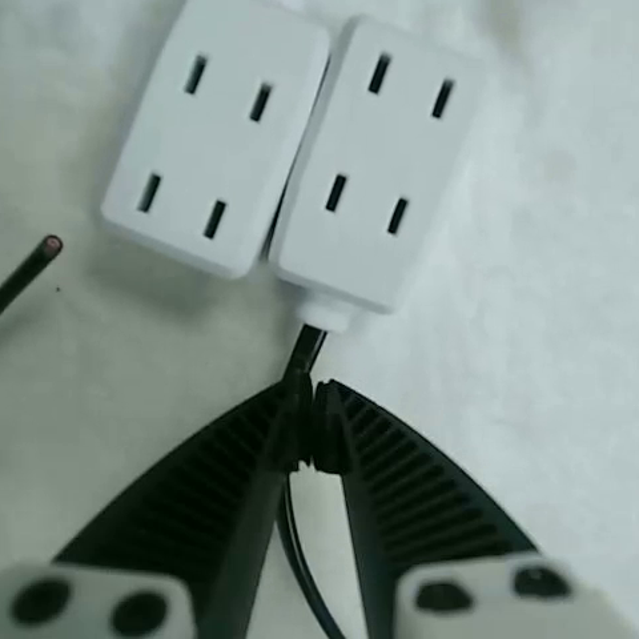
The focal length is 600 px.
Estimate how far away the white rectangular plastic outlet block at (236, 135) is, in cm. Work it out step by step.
True size ≈ 2.8 cm
Edges: (141, 100), (293, 157)
Size in the image = sqrt((293 - 141)^2 + (157 - 100)^2) = 162 px
Depth = focal length * true size / size in the image = 600 * 2.8 / 162 = 10.4 cm
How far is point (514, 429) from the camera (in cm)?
14.0
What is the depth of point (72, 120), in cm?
12.4
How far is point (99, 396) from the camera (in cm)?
13.4
